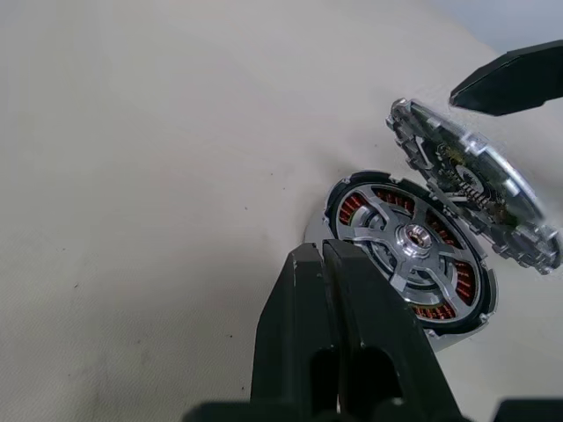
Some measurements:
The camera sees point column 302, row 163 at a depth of 19cm.
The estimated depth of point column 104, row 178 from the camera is 14cm.
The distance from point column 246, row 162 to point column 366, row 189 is 6cm.
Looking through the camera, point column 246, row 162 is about 18cm away.
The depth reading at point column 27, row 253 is 12cm.
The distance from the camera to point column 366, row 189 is 16cm.
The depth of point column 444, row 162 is 14cm.
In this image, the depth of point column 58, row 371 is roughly 10cm.
